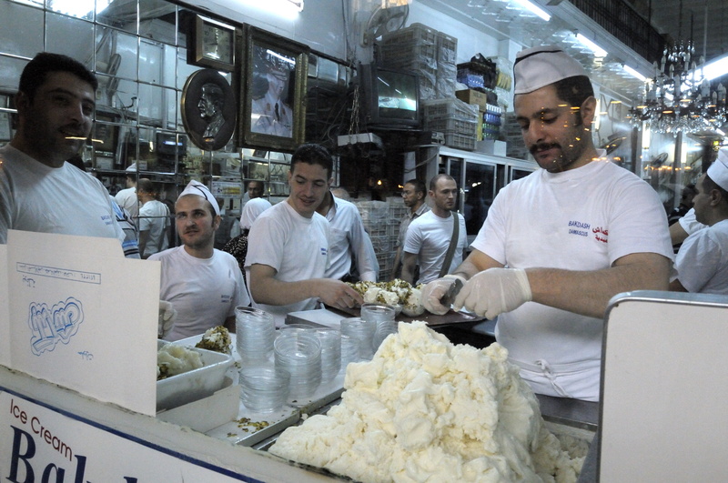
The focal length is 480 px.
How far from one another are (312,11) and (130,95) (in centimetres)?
88

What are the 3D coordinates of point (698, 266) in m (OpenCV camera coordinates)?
(0.88, 0.07, 1.27)

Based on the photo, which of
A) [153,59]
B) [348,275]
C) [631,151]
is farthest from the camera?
[348,275]

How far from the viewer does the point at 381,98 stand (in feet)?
6.89

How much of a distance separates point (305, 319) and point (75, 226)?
1.04 meters

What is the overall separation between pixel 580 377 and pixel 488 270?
1.33 ft

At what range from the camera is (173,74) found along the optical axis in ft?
6.35

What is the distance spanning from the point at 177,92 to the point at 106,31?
0.35m

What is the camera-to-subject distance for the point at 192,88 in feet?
6.47

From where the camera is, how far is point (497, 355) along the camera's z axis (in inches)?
32.5

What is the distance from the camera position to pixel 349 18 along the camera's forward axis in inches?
85.6

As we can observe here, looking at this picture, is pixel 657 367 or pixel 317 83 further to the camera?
pixel 317 83

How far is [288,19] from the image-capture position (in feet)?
6.79

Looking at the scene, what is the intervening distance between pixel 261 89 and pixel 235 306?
1.03 m

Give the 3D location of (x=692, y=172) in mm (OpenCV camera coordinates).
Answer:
(816, -172, 1205)

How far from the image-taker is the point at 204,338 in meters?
1.40

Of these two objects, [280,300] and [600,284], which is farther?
[280,300]

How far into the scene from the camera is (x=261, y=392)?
1038 millimetres

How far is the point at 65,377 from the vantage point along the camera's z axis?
96 centimetres

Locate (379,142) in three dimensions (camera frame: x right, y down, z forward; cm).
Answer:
(7, -43, 210)

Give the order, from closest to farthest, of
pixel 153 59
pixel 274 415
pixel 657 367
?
pixel 657 367 → pixel 274 415 → pixel 153 59

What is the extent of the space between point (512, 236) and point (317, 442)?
37.4 inches

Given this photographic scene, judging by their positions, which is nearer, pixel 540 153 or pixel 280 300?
pixel 540 153
